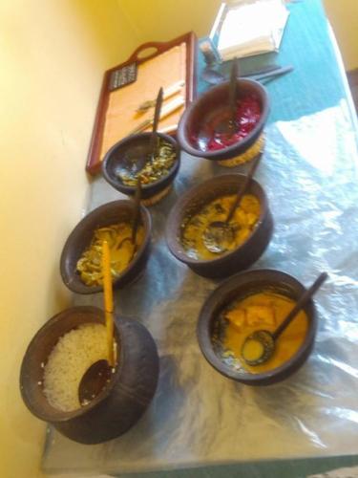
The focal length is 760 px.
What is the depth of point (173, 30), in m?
2.157
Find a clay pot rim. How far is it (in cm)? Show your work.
Location: (209, 317)
Edge pixels: (228, 278), (278, 380)
Size in pixels = √((278 - 228)² + (380 - 278)²) = 114 px
Physical size ≈ 17.9 cm
Distance = focal length · physical size / size in pixels = 760 · 17.9 / 114 = 119.3 cm
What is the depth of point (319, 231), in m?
1.365
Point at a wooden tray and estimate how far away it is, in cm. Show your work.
Location: (141, 91)
Edge pixels: (86, 169), (196, 38)
Size in pixels = √((196 - 86)² + (169 - 38)²) = 171 px
Physical size ≈ 41.1 cm
Distance = focal length · physical size / size in pixels = 760 · 41.1 / 171 = 182.7 cm
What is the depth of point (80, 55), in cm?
184.6
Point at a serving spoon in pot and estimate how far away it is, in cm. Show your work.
Location: (101, 365)
Edge pixels: (86, 403), (107, 243)
Size in pixels = √((107 - 86)² + (403 - 243)²) = 161 px
Physical size ≈ 27.2 cm
Distance = focal length · physical size / size in pixels = 760 · 27.2 / 161 = 128.4 cm
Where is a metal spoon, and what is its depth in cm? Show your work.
Location: (223, 228)
Edge pixels: (210, 251), (262, 152)
Size in pixels = √((262 - 210)² + (251 - 152)²) = 112 px
Physical size ≈ 20.4 cm
Distance = focal length · physical size / size in pixels = 760 · 20.4 / 112 = 138.4 cm
